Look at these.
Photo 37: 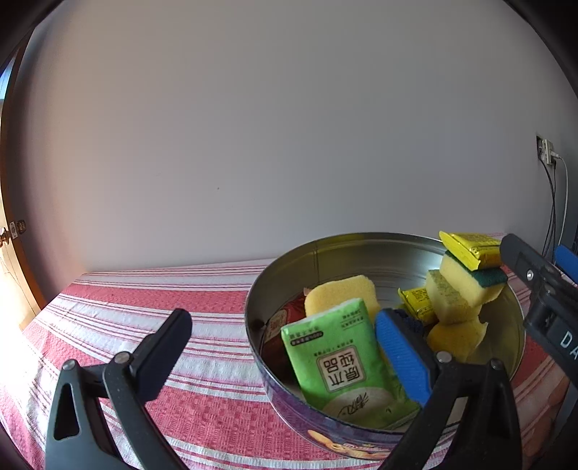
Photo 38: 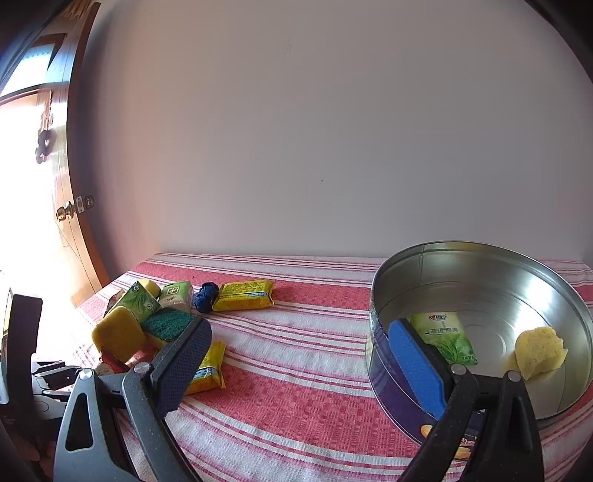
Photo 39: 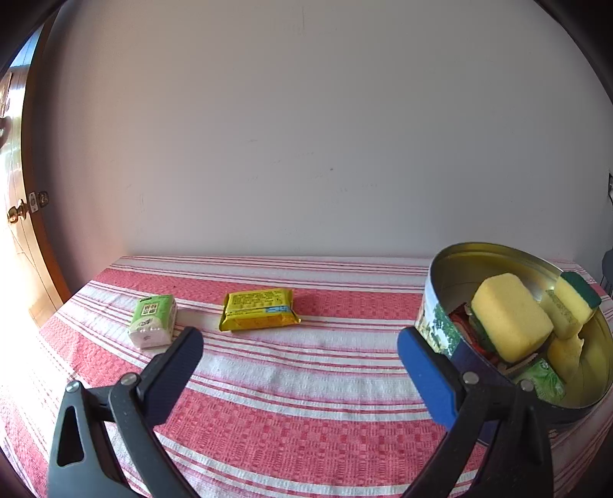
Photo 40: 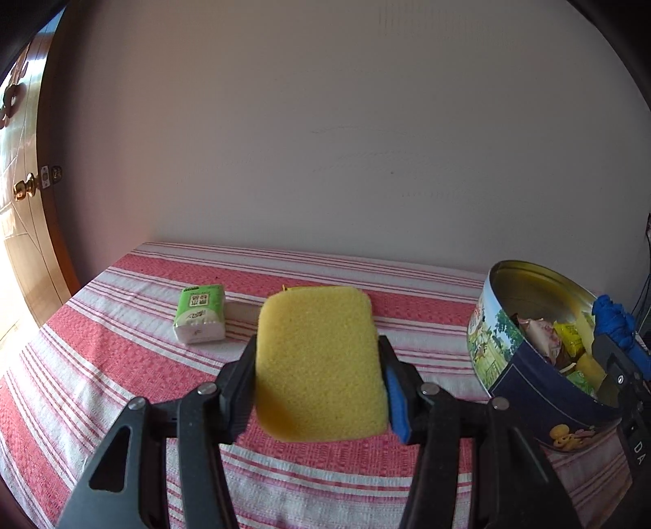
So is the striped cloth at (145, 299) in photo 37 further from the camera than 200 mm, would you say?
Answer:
Yes.
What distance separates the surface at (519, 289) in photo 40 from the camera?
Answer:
Maybe 277 mm.
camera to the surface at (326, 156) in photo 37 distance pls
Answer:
Somewhere near 329 mm.
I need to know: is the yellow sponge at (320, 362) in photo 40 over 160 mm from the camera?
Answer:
No.
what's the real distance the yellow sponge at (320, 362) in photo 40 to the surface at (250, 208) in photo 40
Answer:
Roughly 350 mm.
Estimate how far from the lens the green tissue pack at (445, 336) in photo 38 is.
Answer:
It's roughly 160 mm from the lens.
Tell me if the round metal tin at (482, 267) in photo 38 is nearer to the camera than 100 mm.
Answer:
No.
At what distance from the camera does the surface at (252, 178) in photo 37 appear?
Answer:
Approximately 350 mm.
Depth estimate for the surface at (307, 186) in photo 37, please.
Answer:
That's 351 mm.
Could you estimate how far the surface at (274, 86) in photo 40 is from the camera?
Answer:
Approximately 285 mm.
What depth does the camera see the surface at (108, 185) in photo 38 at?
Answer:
That's 552 mm.
